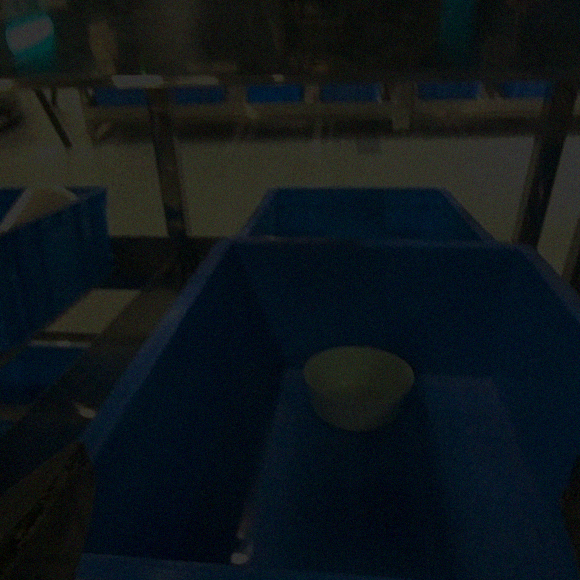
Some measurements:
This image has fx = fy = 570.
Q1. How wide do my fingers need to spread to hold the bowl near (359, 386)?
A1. ~4.4 in.

